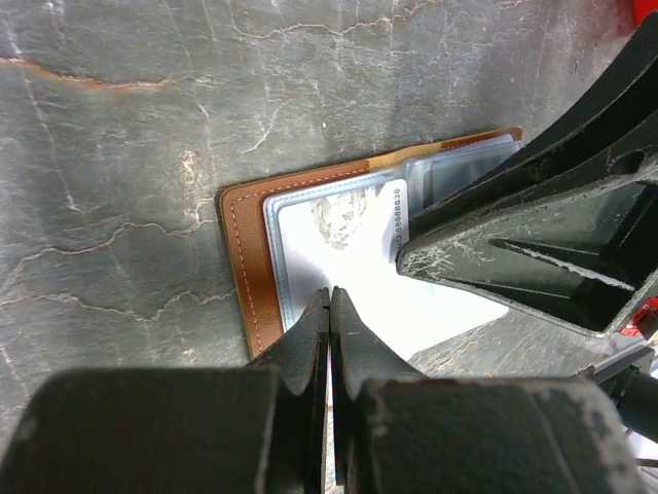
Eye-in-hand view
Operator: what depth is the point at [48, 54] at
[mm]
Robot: Roughly 94 mm.
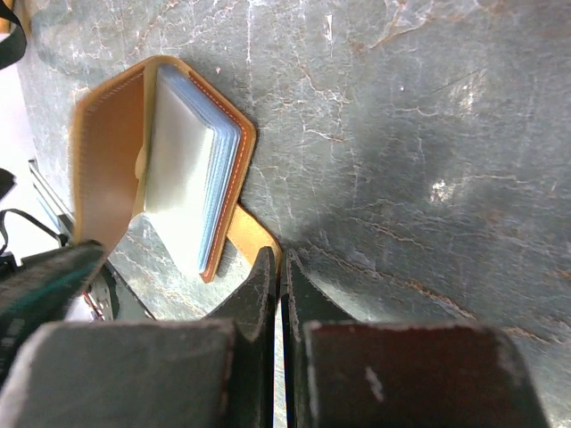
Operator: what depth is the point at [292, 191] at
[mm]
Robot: Roughly 144 mm.
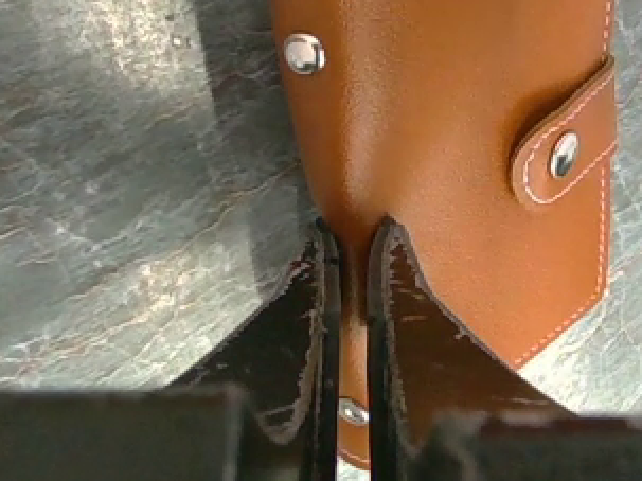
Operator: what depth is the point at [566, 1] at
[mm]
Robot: Roughly 150 mm.
